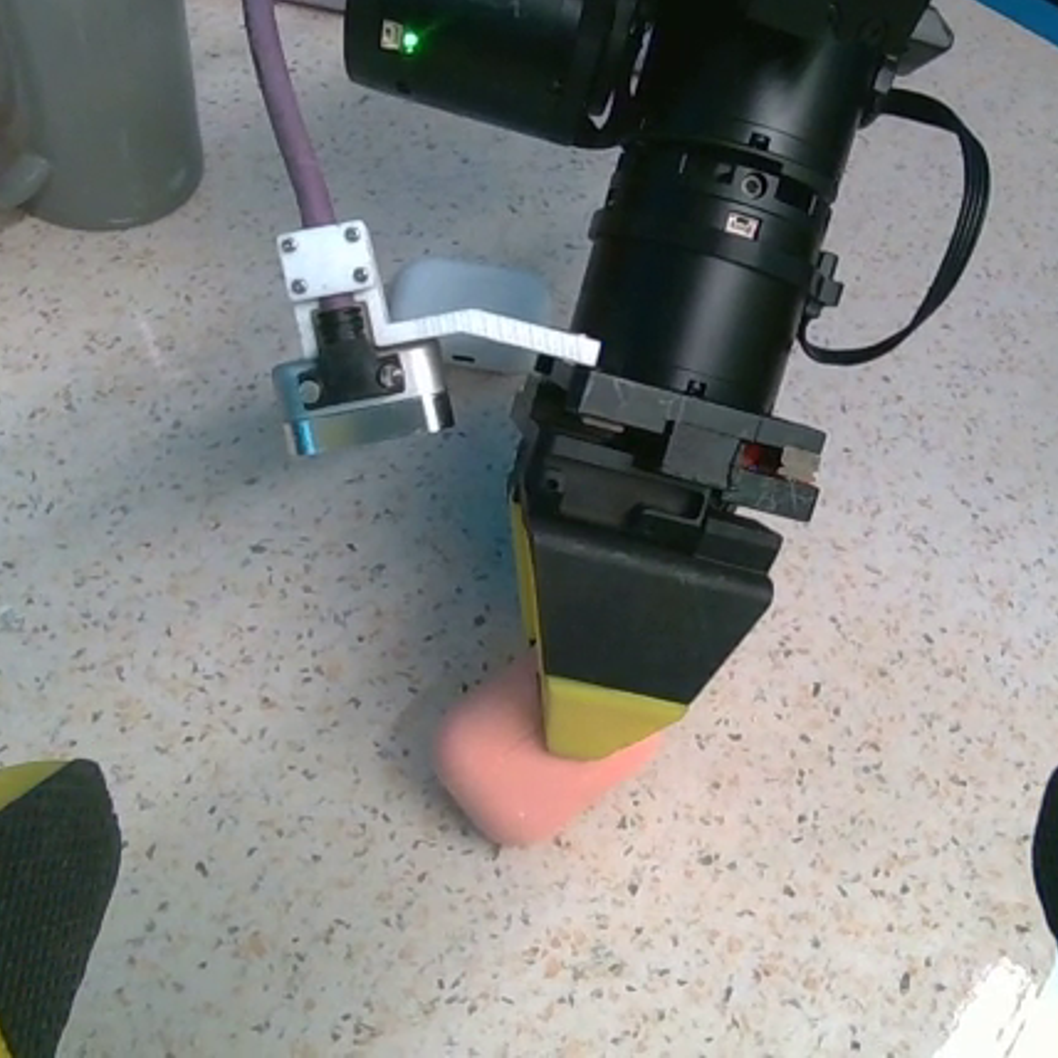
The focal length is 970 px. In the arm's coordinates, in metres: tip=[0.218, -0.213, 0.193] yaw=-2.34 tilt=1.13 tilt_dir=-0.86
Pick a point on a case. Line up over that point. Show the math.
Case: pixel (505, 774)
Spot straight below the gripper: (443, 1043)
Gap right in the picture ≈ 0.009 m
Gap up in the picture ≈ 0.057 m
Picture right, in the arm's axes = (cos(yaw), sin(yaw)) = (cos(-2.34), sin(-2.34)) = (-0.696, -0.718)
Picture up, in the arm's axes = (-sin(yaw), cos(yaw)) = (0.718, -0.696)
Move = gap right * picture right + gap up * picture up = 0.009 * (-0.696, -0.718) + 0.057 * (0.718, -0.696) = (0.035, -0.046) m
New position = tip + move = (0.218, -0.213) + (0.035, -0.046) = (0.253, -0.259) m
Length of the move = sqrt(0.035^2 + (-0.046)^2) = 0.058 m
Lined up before moving (within 0.02 m)? 0.058 >= 0.02, so no
